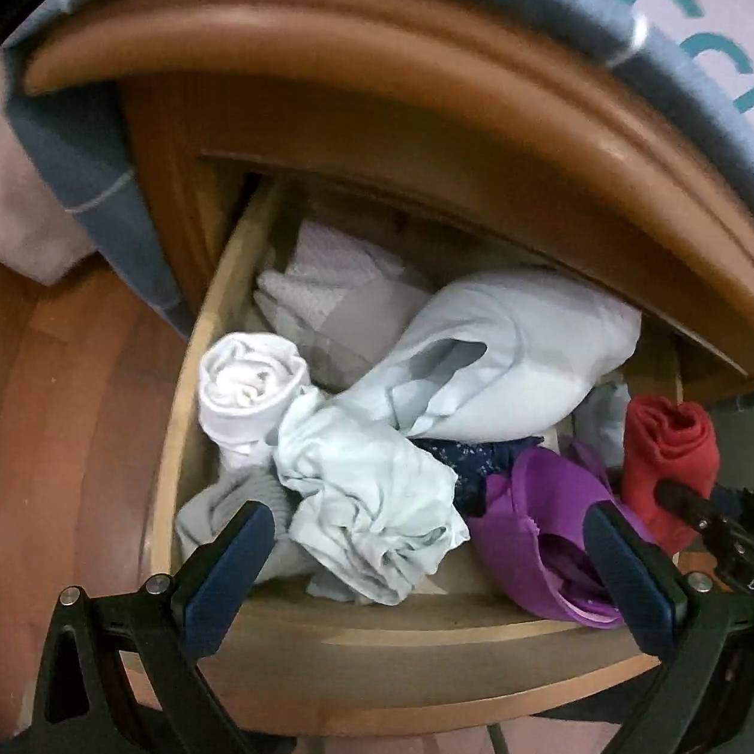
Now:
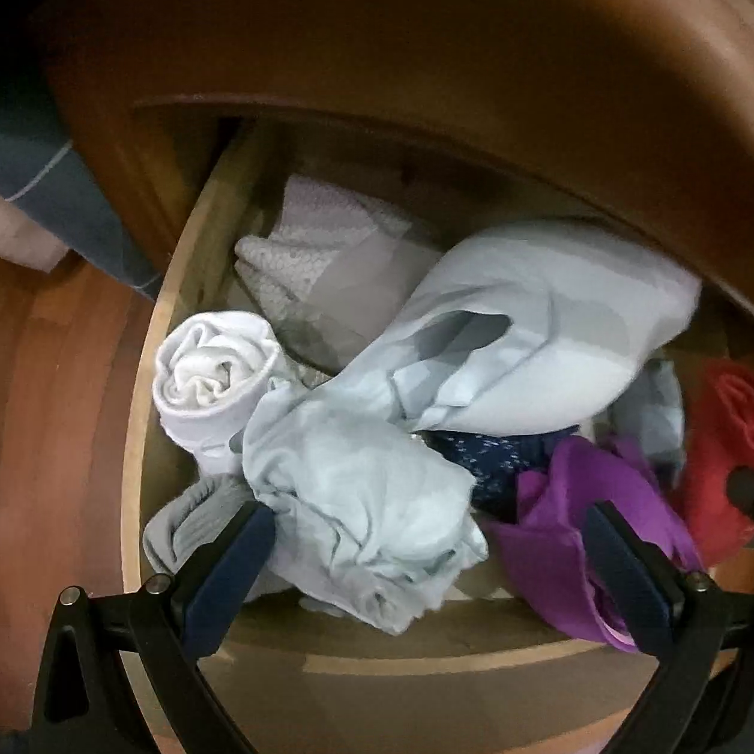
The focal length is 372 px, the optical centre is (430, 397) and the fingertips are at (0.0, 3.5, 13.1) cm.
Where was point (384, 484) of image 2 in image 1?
[391, 471]
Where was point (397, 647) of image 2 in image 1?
[392, 621]
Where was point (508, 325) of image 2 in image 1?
[485, 350]
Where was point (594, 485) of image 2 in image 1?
[548, 487]
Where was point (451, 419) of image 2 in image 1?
[438, 427]
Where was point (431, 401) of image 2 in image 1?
[423, 411]
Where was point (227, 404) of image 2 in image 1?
[265, 406]
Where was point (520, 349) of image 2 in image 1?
[493, 369]
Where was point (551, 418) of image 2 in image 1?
[519, 426]
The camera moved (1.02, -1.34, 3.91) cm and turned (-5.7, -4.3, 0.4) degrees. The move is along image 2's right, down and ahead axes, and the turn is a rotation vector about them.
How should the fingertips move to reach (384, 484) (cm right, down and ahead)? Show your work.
Match in image 1: (391, 471)
Lens distortion: small
Corrected for the turn = (391, 471) rotated by (5.7, 4.3, -0.4) degrees = (420, 433)
Shift in y = 433 − 484 = -51 px
Pixels from centre = 433 − 397 = 36 px
Depth = (focal length × move down − pixels from centre × move ahead) ÷ shift = (372 × (-1.34) − 36 × 3.91) ÷ (-51) = (-498.48 − 140.76) ÷ (-51) = -639.24 ÷ (-51) = 12.5 cm
Right of the camera = (x − centre x) × depth ÷ focal length = (384 − 430) × 12.5 ÷ 372 = -1.5 cm
Down from the camera = (y − centre y) × depth ÷ focal length = (484 − 397) × 12.5 ÷ 372 = 2.9 cm
From the fingertips = (right, down, depth) − fingertips = (-1.5, 2.9, 12.5) − (0.0, 3.5, 13.1) = (-1.5, -0.6, -0.6) cm
Between the fingers? yes
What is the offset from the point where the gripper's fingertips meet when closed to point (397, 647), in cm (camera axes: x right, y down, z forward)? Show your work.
Match in image 1: (392, 621)
Lens distortion: too large to triangulate
Estimated depth ≈ 14.1 cm
Right of the camera ≈ -1.5 cm
Down from the camera ≈ 11.4 cm
From the fingertips = (right, down, depth) − fingertips = (-1.5, 11.4, 14.1) − (0.0, 3.5, 13.1) = (-1.5, 7.9, 1.0) cm
Between the fingers? no
